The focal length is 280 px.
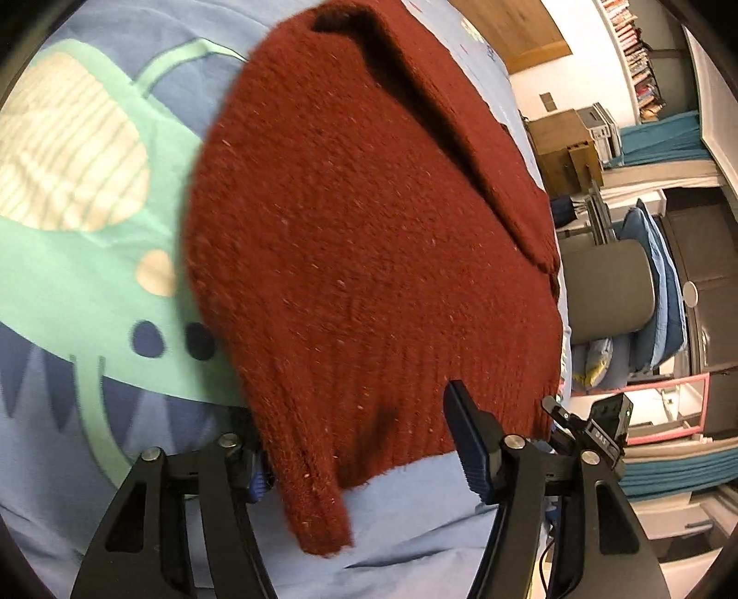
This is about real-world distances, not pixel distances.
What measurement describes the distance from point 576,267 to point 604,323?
28.4cm

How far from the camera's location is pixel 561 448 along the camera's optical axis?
10.91 inches

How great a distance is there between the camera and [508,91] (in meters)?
0.912

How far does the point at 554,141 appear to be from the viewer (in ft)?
4.394

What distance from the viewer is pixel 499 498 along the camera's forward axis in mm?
63

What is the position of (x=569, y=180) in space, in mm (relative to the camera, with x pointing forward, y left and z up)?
(1506, -1416, 921)

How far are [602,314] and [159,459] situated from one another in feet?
3.999

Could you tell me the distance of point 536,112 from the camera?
142.0cm

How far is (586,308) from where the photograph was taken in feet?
2.898

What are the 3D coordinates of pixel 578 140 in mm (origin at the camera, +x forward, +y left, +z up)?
(1197, -1318, 1079)

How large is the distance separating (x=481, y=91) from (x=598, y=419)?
724 millimetres

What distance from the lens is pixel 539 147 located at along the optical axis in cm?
142.5

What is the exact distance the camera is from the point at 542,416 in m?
0.303

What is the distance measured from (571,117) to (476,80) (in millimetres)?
1544
